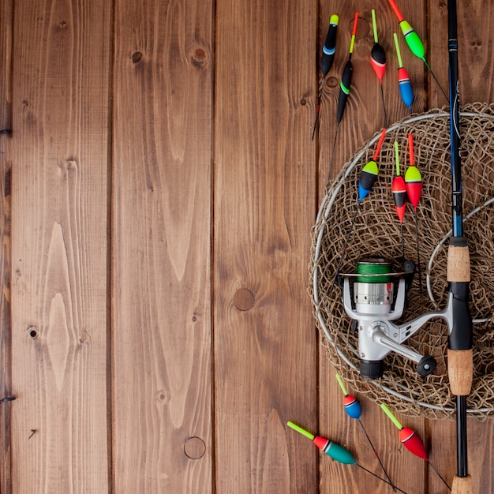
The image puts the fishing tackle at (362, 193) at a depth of 75.4 centimetres.
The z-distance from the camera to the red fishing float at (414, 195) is 74.3 centimetres.
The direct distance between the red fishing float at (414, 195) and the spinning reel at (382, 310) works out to 13.1 centimetres.
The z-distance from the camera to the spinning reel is 72.6 centimetres.
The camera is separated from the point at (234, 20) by 80.4 centimetres.
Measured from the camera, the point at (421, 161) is 75.9 centimetres away.
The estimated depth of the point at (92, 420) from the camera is 81.2 centimetres.
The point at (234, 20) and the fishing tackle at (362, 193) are 25.7 centimetres apart.
